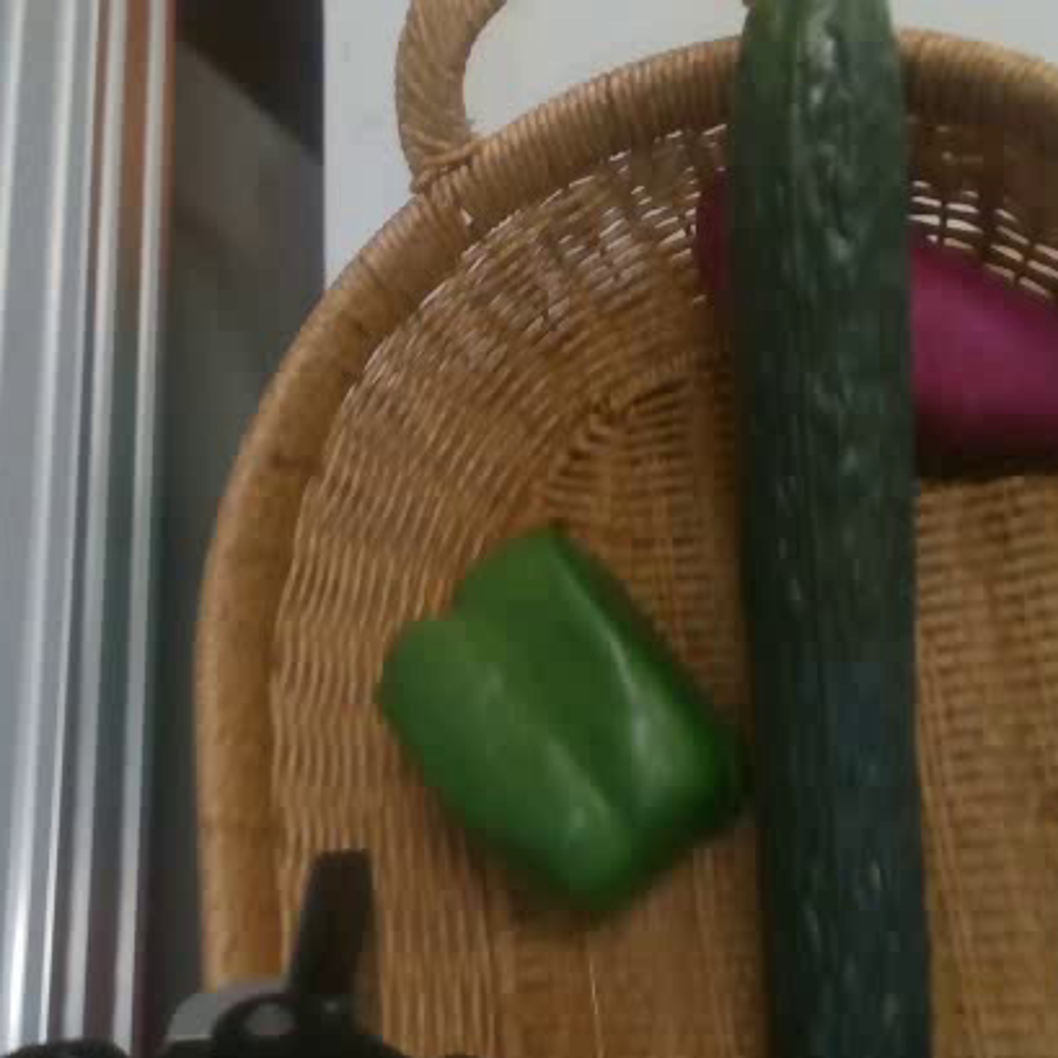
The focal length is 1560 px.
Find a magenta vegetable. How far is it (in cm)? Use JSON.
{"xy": [1036, 363], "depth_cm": 35.3}
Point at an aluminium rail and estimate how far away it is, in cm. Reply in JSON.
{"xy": [47, 518], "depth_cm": 61.6}
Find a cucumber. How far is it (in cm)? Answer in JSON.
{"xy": [826, 518], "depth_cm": 32.4}
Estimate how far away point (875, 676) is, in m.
0.325
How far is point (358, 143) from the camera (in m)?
0.507
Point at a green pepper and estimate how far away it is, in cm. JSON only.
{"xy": [560, 712], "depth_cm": 35.5}
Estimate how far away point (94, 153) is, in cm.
65.1
